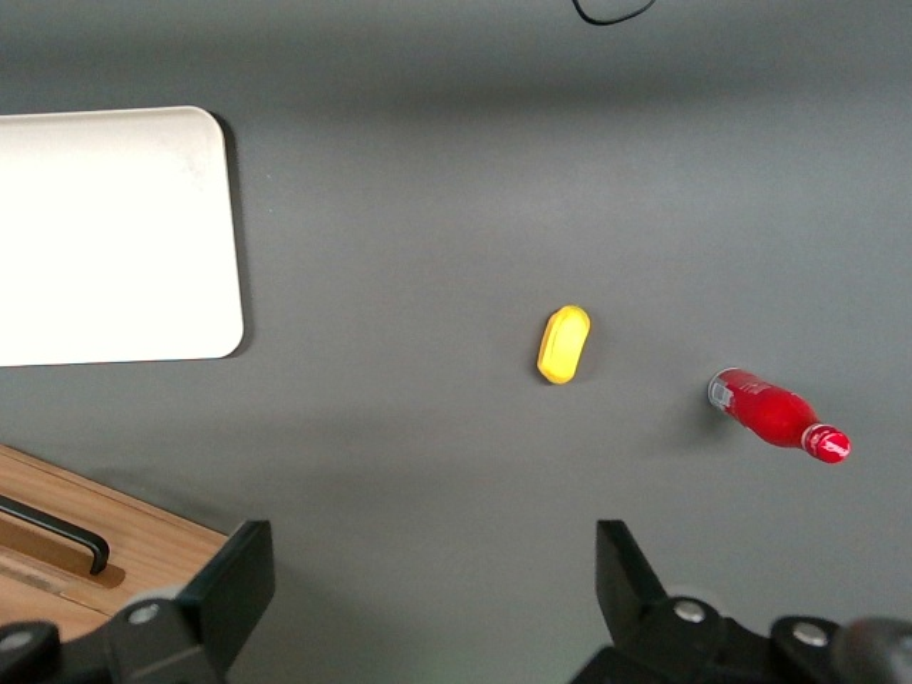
Q1. What's the camera depth reading for the coke bottle at x=774, y=412? (Unit: cm)
A1. 48 centimetres

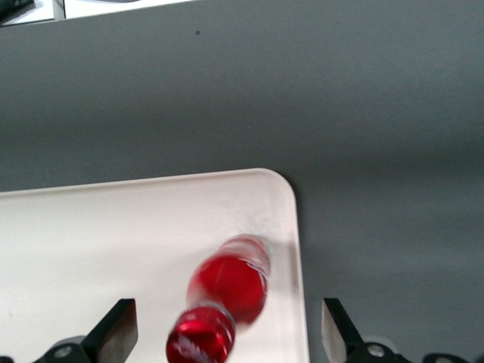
Q2. What's the camera depth reading for the red cap at x=201, y=339? (Unit: cm)
A2. 14 centimetres

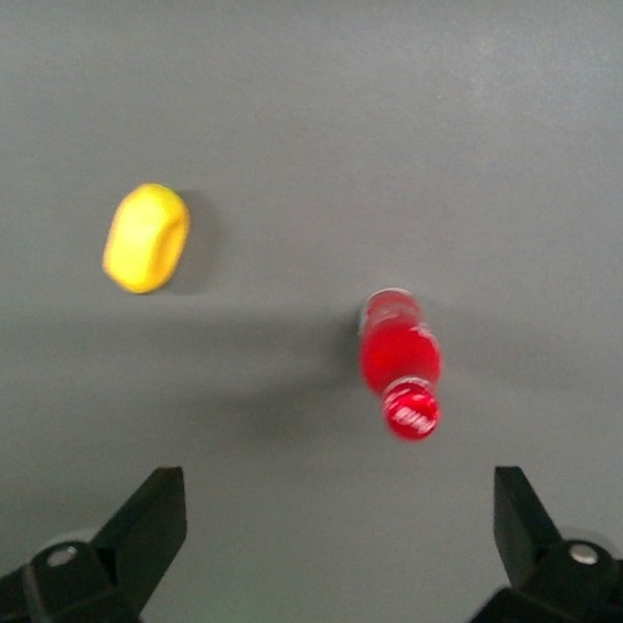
Q3. What's the camera depth reading for the red cap at x=409, y=401? (Unit: cm)
A3. 25 centimetres

